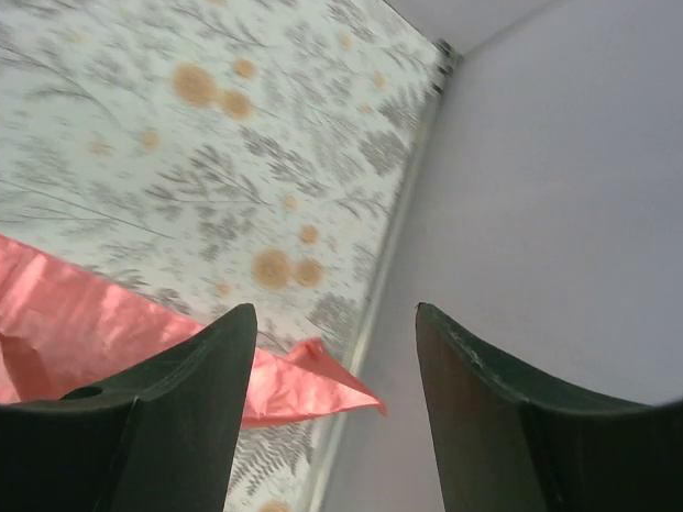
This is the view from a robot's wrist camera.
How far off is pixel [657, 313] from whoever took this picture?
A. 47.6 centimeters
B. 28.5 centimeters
B
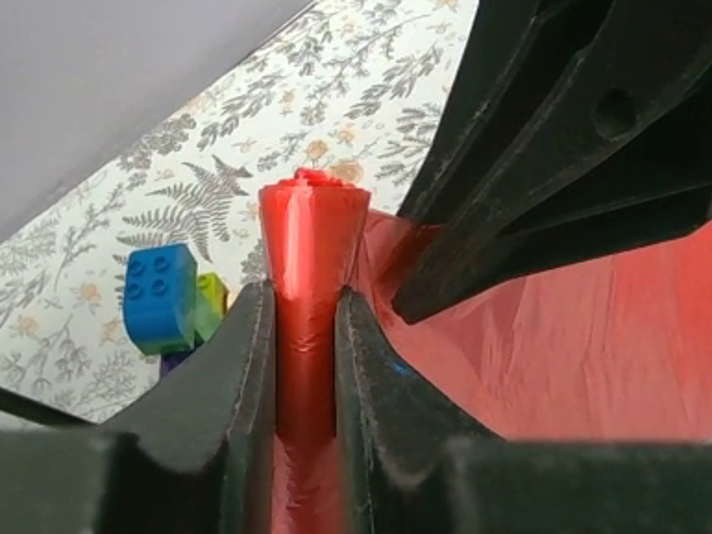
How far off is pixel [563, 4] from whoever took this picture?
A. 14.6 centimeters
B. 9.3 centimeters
A
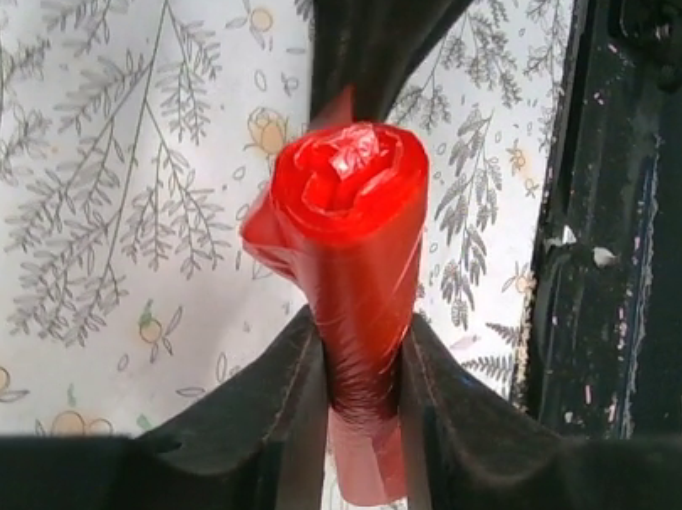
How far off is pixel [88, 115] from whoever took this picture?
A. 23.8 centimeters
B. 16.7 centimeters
A
